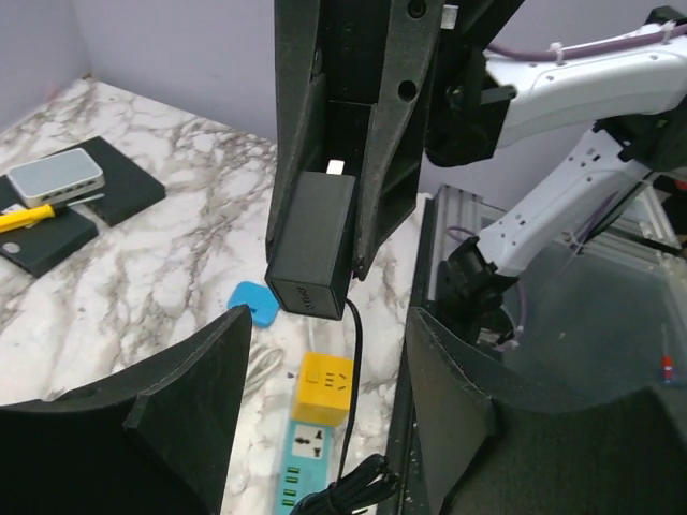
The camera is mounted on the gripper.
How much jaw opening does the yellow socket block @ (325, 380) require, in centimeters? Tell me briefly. The real-world width of the yellow socket block @ (325, 380) is close to 5.7 cm.
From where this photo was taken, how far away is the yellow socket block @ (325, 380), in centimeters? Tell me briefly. The range from the camera to the yellow socket block @ (325, 380) is 45.5 cm.
